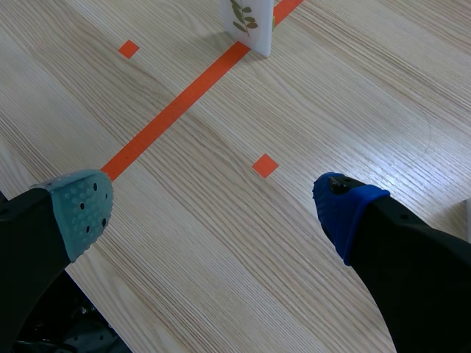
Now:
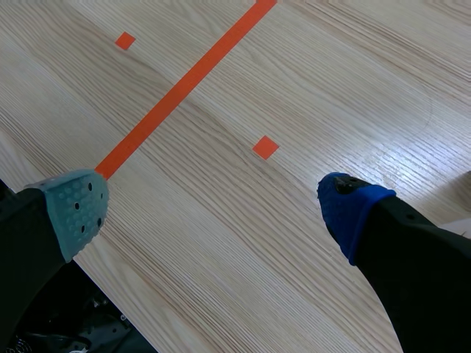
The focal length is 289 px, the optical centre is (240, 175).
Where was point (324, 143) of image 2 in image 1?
[324, 165]
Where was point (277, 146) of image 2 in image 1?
[277, 165]
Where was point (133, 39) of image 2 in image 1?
[137, 48]
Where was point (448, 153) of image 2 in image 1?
[445, 180]
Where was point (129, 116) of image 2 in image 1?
[129, 126]
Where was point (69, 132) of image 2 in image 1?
[67, 138]
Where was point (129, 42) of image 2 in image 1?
[133, 50]
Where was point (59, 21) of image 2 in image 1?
[63, 25]
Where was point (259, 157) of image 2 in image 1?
[258, 175]
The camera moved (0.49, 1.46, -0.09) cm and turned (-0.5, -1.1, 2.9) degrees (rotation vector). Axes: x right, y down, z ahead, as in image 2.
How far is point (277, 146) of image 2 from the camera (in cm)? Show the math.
In image 1: (277, 165)
Lens distortion: small
With the camera's turn undone = (277, 165) rotated by (0.5, 1.1, -2.9) degrees = (282, 160)
Disparity in y = 160 − 146 = 14 px
Pixels from centre = 160 − 175 = -15 px
Depth = (focal length × move down − pixels from centre × move ahead) / disparity = (289 × 1.46 − (-15) × (-0.09)) / 14 = (421.94 − 1.35) / 14 = 420.59 / 14 = 30.0 cm
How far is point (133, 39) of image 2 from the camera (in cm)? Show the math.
In image 1: (137, 48)
Lens distortion: small
With the camera's turn undone = (137, 48) rotated by (0.5, 1.1, -2.9) degrees = (137, 51)
Disparity in y = 51 − 39 = 12 px
Pixels from centre = 51 − 175 = -124 px
Depth = (focal length × move down − pixels from centre × move ahead) / disparity = (289 × 1.46 − (-124) × (-0.09)) / 12 = (421.94 − 11.16) / 12 = 410.78 / 12 = 34.2 cm
